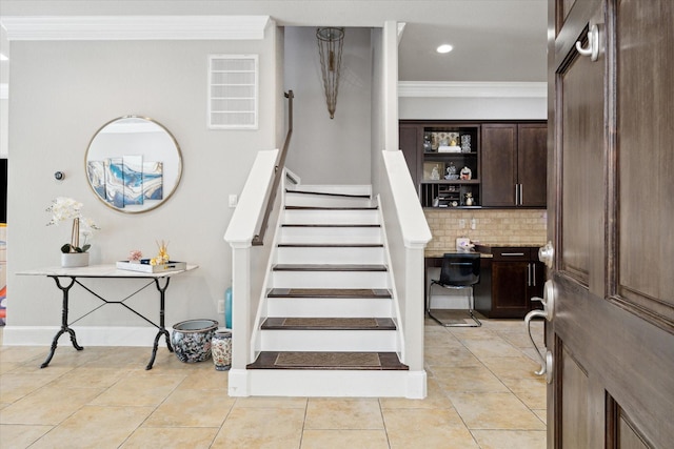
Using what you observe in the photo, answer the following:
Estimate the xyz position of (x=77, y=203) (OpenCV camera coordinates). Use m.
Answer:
(-2.20, -0.18, 3.60)

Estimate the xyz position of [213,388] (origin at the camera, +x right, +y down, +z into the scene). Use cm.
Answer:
(-83, 110, 283)

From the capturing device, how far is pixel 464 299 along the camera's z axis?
5559 mm

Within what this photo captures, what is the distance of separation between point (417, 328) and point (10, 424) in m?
2.37

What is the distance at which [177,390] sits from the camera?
2.79 metres

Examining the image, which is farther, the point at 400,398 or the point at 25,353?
the point at 25,353

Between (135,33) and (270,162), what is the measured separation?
1723 millimetres

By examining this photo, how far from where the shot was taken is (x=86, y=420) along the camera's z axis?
2.38 meters

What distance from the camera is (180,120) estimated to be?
385 cm

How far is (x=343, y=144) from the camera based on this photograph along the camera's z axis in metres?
5.60

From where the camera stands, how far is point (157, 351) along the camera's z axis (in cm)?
361

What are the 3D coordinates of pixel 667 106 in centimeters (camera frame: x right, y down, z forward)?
(44, -16, 56)

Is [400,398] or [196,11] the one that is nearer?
[400,398]

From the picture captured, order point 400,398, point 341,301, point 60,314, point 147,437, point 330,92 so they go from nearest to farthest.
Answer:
point 147,437, point 400,398, point 341,301, point 60,314, point 330,92

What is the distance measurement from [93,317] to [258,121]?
232 centimetres

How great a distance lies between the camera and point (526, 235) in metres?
5.53

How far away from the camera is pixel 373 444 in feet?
6.97

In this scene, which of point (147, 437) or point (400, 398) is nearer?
point (147, 437)

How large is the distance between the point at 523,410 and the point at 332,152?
3882 millimetres

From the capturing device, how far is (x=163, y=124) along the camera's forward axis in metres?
3.84

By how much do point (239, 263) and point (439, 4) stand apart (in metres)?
2.65

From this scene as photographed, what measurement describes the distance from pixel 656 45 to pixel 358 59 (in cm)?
534

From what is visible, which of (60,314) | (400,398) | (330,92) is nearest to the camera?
(400,398)
